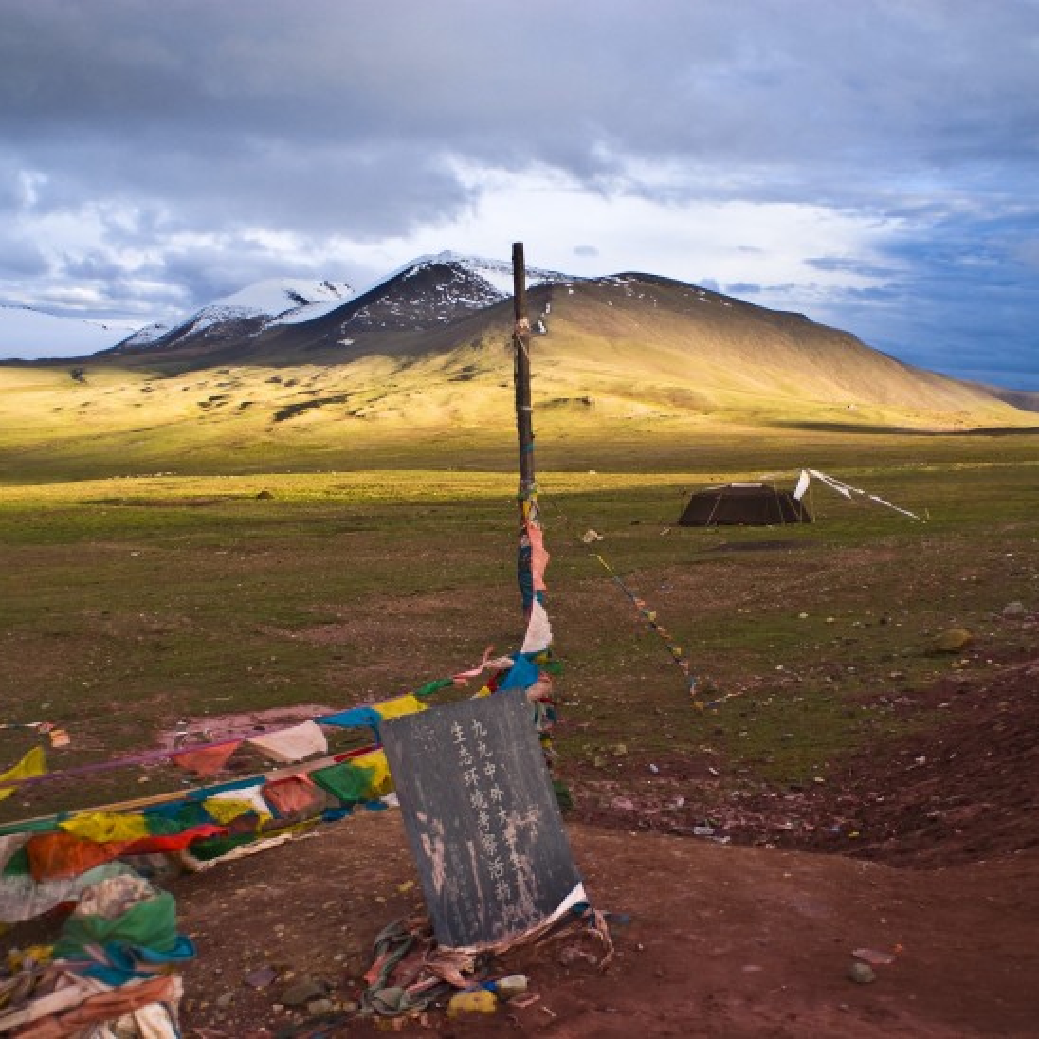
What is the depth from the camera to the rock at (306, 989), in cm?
803.9
